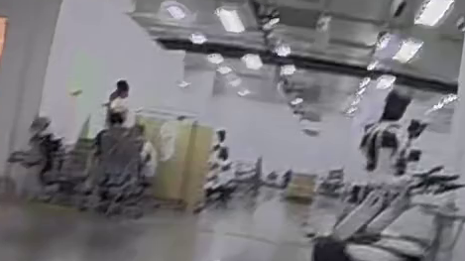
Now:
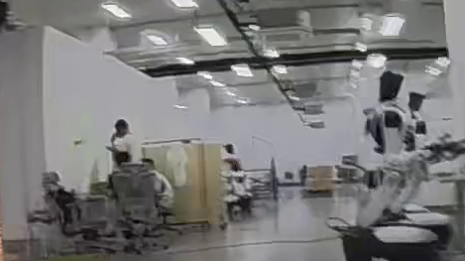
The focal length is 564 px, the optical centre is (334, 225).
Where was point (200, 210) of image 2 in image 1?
[179, 189]
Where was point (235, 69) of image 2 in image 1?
[245, 59]
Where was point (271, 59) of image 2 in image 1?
[282, 56]
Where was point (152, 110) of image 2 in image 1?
[155, 80]
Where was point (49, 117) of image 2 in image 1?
[53, 62]
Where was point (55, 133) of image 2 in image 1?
[55, 79]
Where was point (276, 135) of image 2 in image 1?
[269, 133]
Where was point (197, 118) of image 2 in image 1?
[197, 98]
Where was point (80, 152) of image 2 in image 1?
[76, 104]
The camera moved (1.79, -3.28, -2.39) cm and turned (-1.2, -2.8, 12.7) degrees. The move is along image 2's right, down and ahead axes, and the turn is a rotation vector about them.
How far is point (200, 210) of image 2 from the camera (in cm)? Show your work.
Match in image 1: (179, 189)
Lens distortion: small
Corrected for the turn = (179, 189) rotated by (1.2, 2.8, -12.7) degrees = (203, 209)
Disparity in x = 203 - 200 = 3 px, too small to triangulate
Depth by eye ≈ 803.3 cm
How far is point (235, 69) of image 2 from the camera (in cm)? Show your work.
Match in image 1: (245, 59)
Lens distortion: too large to triangulate
Depth by eye ≈ 829.2 cm
